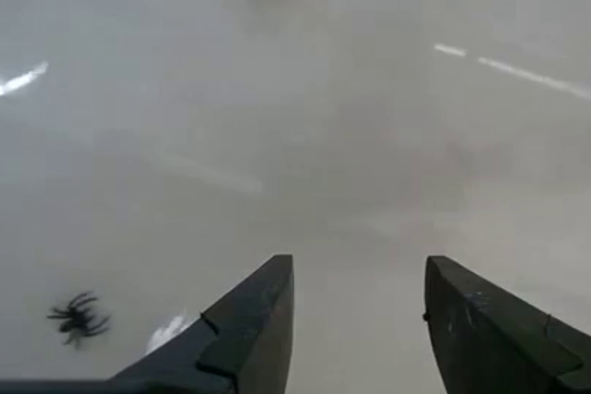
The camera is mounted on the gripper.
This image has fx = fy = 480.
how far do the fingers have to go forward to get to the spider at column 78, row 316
4.8 in forward.
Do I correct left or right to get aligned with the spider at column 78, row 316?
My answer: left.
